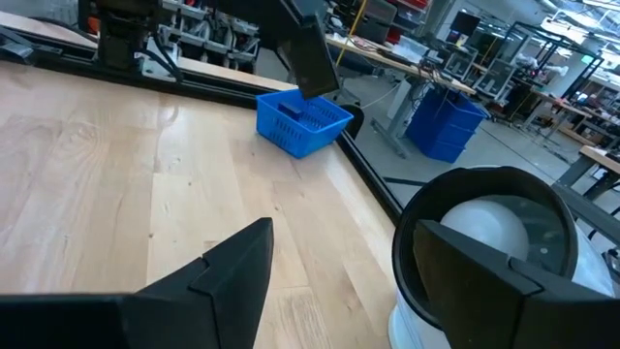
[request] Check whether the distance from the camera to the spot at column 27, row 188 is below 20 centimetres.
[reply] no
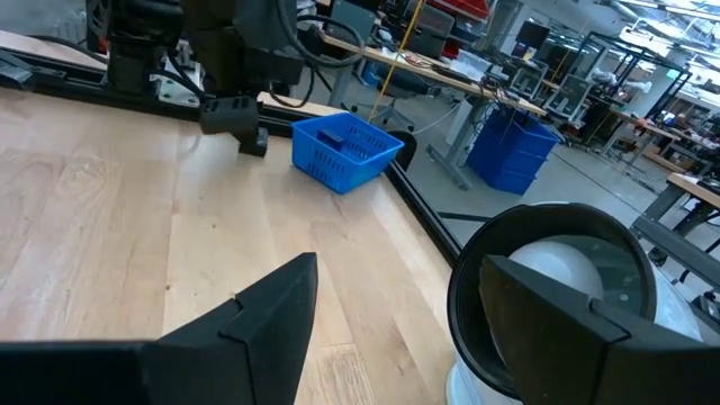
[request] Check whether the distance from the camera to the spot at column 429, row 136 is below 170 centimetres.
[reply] no
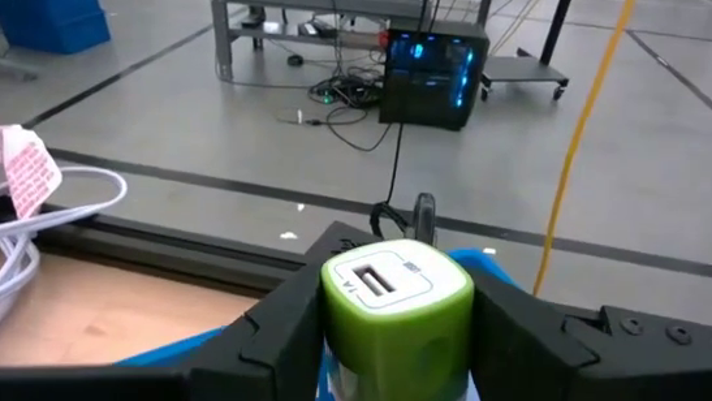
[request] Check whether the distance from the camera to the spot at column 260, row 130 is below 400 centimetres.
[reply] yes
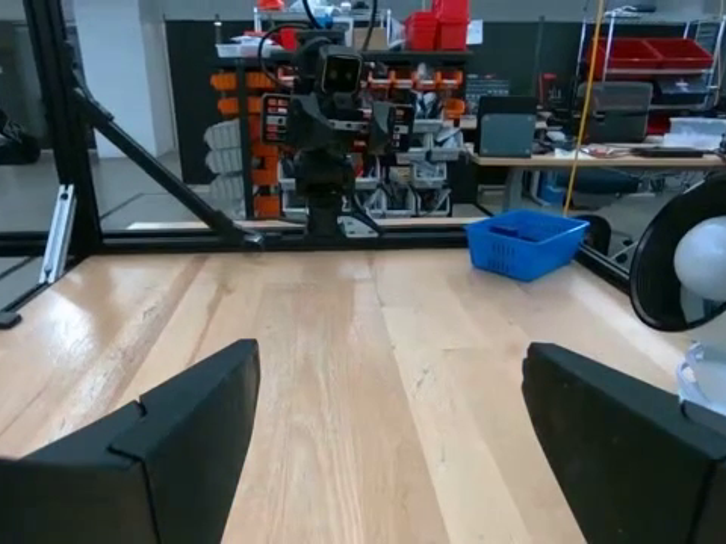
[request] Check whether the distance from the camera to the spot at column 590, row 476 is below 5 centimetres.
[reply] no
